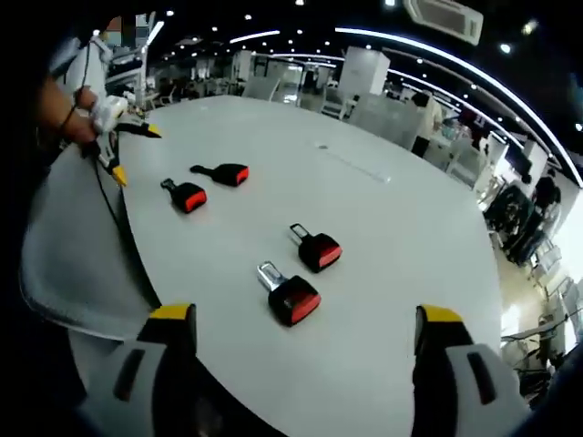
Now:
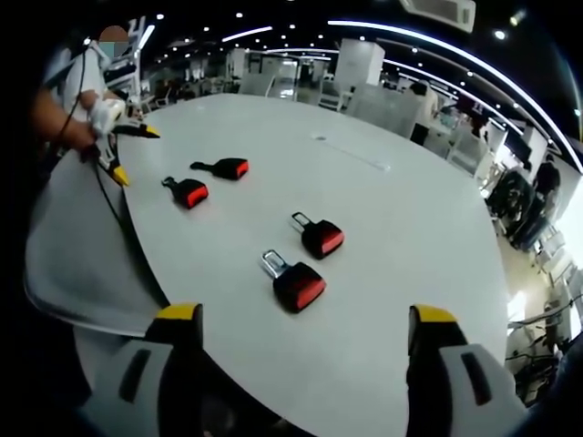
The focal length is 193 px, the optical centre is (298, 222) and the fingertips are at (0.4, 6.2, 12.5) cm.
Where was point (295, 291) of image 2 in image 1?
[290, 305]
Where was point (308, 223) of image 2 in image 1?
[306, 235]
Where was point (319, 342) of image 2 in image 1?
[311, 356]
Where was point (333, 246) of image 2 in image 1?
[330, 260]
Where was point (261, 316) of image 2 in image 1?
[256, 328]
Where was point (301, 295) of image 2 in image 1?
[295, 309]
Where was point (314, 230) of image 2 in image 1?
[312, 243]
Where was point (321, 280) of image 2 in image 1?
[316, 295]
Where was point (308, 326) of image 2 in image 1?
[302, 339]
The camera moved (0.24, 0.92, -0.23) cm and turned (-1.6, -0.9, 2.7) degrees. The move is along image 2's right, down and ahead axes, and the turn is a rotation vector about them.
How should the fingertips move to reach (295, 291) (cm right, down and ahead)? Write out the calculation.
Same point in image 1: (290, 305)
Lens distortion: small
Without the rotation = (290, 305) rotated by (1.6, 0.9, -2.7) degrees = (297, 299)
Shift in y = 299 - 291 = 8 px, too small to triangulate
Depth ≈ 20.2 cm
Right of the camera ≈ -0.3 cm
Down from the camera ≈ 7.5 cm
From the fingertips = (right, down, depth) - fingertips = (-0.3, 7.5, 20.2) - (0.4, 6.2, 12.5) = (-0.7, 1.3, 7.7) cm
Is that point where the fingertips would close? no
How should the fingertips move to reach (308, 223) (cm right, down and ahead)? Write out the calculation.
Same point in image 1: (306, 235)
Lens distortion: small
Without the rotation = (306, 235) rotated by (1.6, 0.9, -2.7) degrees = (310, 229)
Shift in y = 229 - 223 = 6 px, too small to triangulate
Depth ≈ 30.0 cm
Right of the camera = (x - centre x) · depth / focal length = (308 - 298) · 30.0 / 193 = 1.6 cm
Down from the camera = (y - centre y) · depth / focal length = (223 - 222) · 30.0 / 193 = 0.2 cm
From the fingertips = (right, down, depth) - fingertips = (1.6, 0.2, 30.0) - (0.4, 6.2, 12.5) = (1.2, -6.0, 17.5) cm
Is that point where the fingertips would close? no
